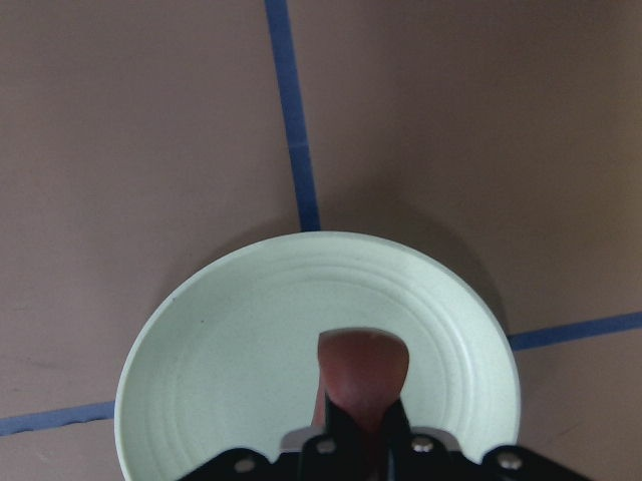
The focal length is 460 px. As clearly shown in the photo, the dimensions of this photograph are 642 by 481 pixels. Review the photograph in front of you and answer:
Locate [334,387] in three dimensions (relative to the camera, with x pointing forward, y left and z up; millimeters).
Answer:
(136, -3, -43)

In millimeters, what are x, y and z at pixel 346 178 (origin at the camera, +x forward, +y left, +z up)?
(229, -10, 30)

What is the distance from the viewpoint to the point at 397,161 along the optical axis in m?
0.229

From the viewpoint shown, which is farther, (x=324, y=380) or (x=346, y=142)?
(x=346, y=142)

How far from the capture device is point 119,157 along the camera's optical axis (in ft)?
0.719

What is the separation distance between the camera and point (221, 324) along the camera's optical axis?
235 mm

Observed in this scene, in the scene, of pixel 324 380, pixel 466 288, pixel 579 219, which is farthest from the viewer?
pixel 579 219

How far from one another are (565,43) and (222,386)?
0.793 feet

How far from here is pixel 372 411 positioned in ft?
0.431

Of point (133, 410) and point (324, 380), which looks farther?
point (133, 410)

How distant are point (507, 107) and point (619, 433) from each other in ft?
0.667

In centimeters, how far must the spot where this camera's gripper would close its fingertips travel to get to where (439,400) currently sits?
11.1

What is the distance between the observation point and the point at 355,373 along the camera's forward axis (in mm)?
137

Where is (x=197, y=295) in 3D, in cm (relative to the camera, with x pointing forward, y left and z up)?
(21.7, 6.0, -2.6)

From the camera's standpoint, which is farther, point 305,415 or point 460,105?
point 305,415

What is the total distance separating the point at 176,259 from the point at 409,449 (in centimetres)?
15.8

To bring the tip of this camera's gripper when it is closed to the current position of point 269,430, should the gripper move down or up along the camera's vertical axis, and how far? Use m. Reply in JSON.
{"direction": "down", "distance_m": 0.045}

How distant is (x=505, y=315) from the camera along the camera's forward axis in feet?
0.821

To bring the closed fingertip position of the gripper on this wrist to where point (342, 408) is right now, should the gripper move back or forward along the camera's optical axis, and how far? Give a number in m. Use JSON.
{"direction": "back", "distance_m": 0.025}

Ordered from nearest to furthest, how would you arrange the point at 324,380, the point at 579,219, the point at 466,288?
1. the point at 324,380
2. the point at 466,288
3. the point at 579,219

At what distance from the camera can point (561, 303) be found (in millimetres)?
251

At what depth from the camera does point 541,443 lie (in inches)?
10.62

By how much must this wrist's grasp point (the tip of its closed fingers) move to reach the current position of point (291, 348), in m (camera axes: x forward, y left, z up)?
(0.082, 0.030, 0.002)

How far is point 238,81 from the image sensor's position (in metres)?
0.215

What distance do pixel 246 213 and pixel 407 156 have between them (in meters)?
0.084

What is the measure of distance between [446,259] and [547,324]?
0.229ft

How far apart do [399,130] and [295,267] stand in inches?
3.30
